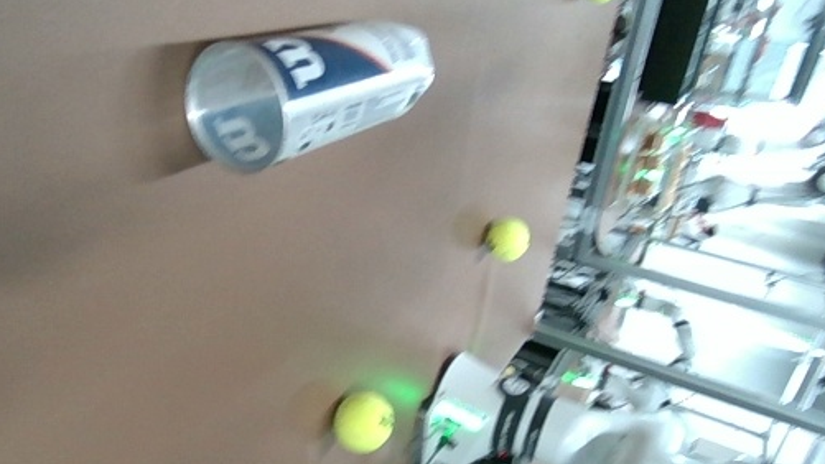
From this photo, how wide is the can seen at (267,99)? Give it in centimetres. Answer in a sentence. The real width of the can seen at (267,99) is roughly 7.1 centimetres.
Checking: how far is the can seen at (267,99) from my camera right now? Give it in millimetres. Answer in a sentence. The estimated depth of the can seen at (267,99) from the camera is 371 millimetres.
